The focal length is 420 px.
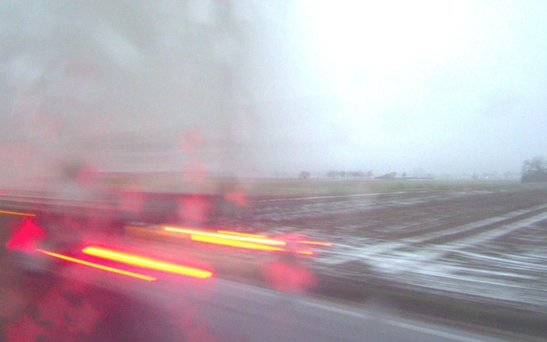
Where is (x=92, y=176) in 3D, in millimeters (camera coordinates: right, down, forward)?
(-1443, 44, 3164)

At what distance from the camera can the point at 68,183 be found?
3.28 meters

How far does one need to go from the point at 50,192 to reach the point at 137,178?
120cm

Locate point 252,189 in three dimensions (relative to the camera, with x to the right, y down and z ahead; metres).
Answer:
(-0.12, 0.10, 2.33)

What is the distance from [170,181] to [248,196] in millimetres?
684

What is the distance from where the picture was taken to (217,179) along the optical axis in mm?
2479

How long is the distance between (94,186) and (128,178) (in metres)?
0.38

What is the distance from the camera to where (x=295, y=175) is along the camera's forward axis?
221 cm

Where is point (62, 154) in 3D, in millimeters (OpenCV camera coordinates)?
(-1847, -141, 3460)

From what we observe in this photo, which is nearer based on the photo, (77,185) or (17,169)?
(77,185)

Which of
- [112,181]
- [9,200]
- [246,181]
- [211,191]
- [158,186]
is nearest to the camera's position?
[246,181]

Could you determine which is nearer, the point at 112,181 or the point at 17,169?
the point at 112,181

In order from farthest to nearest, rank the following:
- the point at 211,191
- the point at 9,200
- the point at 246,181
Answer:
1. the point at 9,200
2. the point at 211,191
3. the point at 246,181

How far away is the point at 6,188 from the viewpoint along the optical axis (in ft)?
13.4

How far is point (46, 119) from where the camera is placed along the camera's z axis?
3716 millimetres

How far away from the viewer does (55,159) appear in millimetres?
3480

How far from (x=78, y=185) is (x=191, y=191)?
3.82 ft

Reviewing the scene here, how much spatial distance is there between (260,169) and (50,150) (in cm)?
230

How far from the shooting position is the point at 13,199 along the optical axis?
4031mm

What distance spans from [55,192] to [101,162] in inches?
27.0

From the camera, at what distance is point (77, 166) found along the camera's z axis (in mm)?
3274

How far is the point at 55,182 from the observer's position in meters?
3.43

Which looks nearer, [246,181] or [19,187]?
[246,181]
